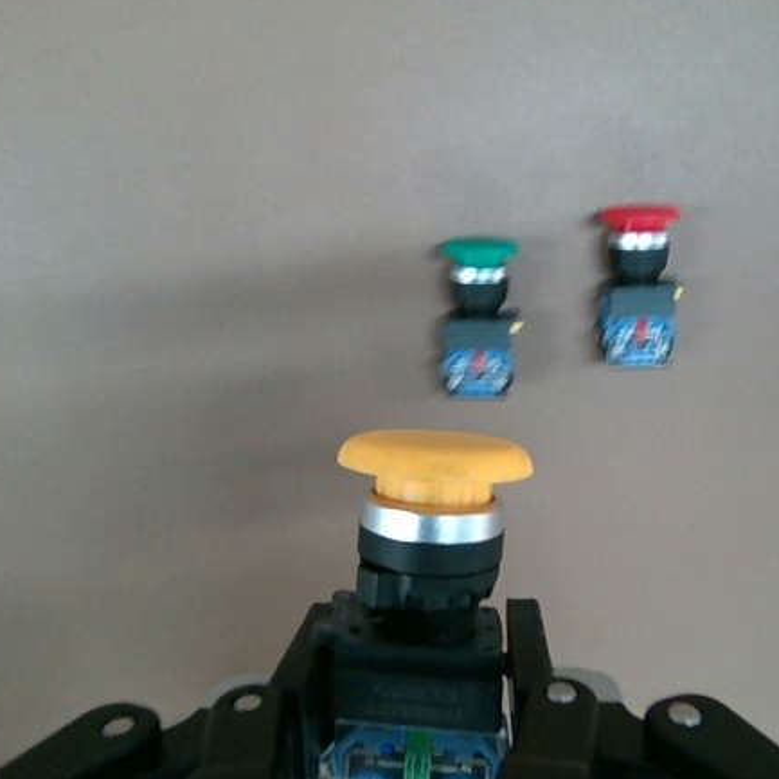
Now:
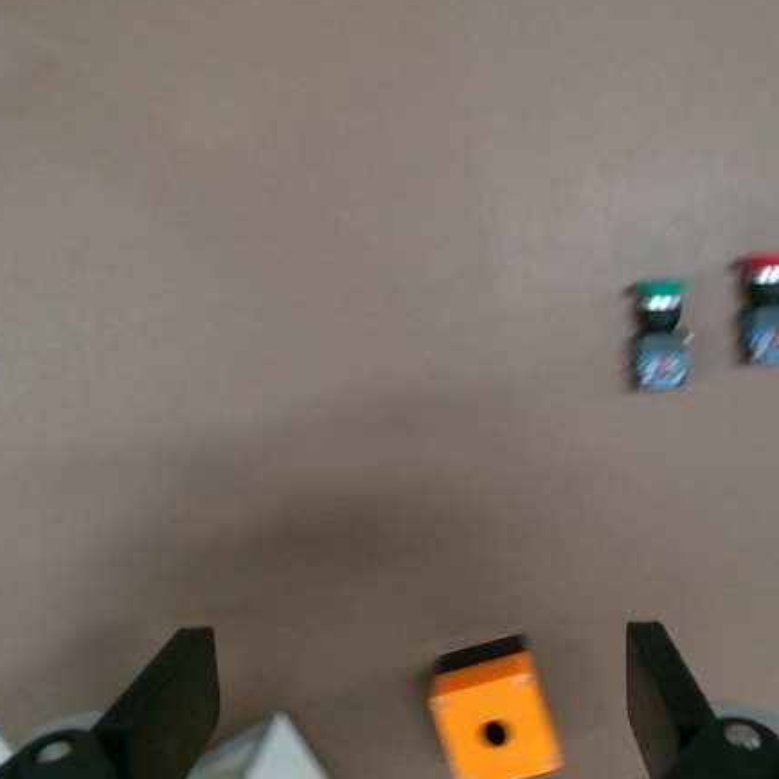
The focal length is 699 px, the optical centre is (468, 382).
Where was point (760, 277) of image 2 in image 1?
[626, 241]
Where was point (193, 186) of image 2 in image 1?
out of view
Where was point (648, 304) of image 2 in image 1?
[461, 275]
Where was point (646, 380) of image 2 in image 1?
[455, 383]
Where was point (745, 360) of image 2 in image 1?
[599, 359]
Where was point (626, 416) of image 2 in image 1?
[433, 423]
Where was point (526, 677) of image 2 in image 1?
hidden
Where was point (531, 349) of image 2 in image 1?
[299, 324]
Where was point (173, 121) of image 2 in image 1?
out of view
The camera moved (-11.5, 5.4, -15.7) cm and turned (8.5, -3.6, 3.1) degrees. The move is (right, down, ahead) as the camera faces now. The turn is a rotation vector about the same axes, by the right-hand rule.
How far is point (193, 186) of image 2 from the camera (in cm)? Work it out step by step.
Match in image 1: out of view, so can't triangulate
Depth ≈ 53.3 cm
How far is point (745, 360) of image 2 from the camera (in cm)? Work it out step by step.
Match in image 1: (599, 359)
Lens distortion: small
Corrected for the turn = (599, 359) rotated by (-8.5, 3.6, -3.1) degrees = (647, 455)
Parallax in x = 647 - 745 = -98 px
Pixels from centre = 647 - 468 = 179 px
Depth = (focal length · move right - pixels from centre · move ahead) / parallax = (699 · (-11.5) - 179 · (-15.7)) / (-98) = (-8038.5 - (-2810.3)) / (-98) = -5228.2 / (-98) = 53.3 cm
